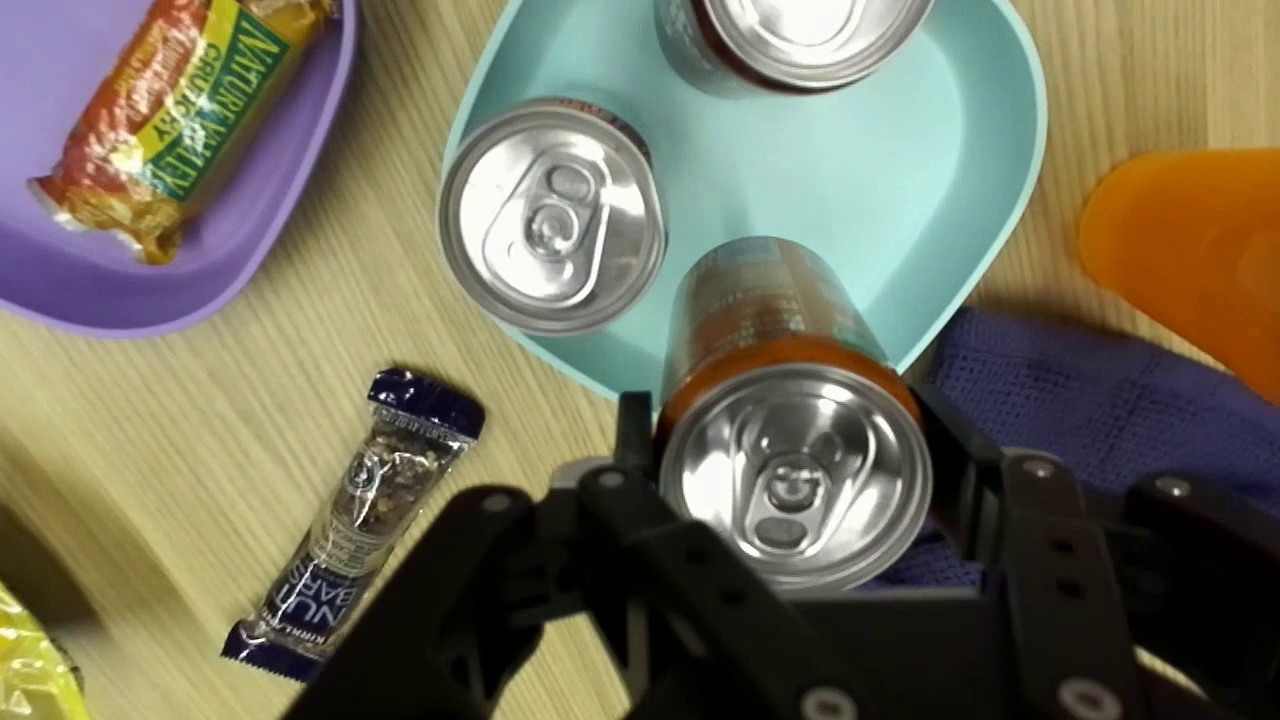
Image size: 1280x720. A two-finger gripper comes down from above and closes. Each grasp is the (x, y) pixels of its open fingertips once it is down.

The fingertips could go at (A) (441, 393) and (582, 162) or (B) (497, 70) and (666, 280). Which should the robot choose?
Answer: B

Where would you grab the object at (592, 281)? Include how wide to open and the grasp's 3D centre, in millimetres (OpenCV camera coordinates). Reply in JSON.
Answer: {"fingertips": [[417, 155], [690, 247]], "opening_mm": 77, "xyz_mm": [-24, -40, 198]}

